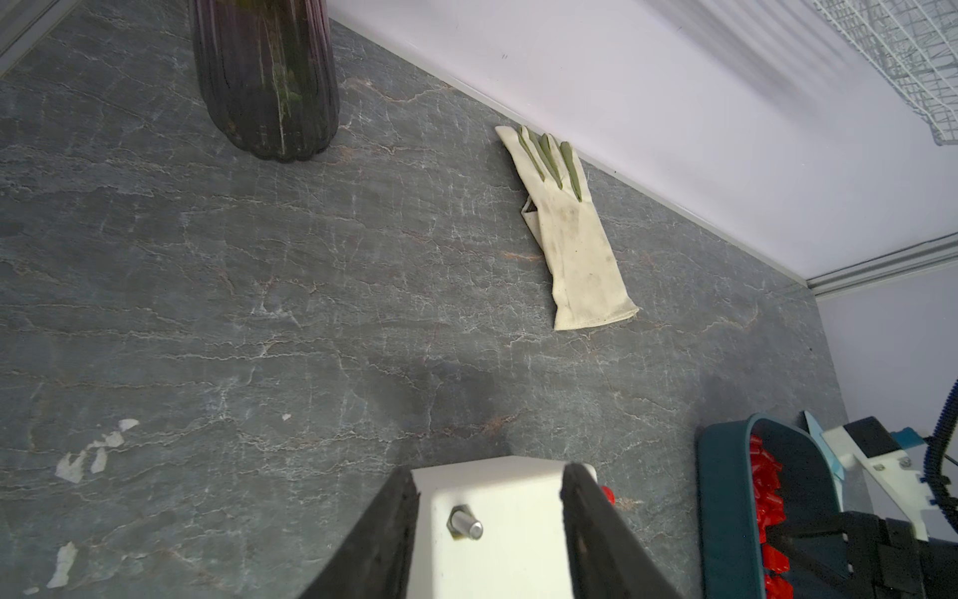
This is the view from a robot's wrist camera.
Query: From fingertips to the dark teal tray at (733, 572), what's the distance? In millimetres, please.
Result: 383
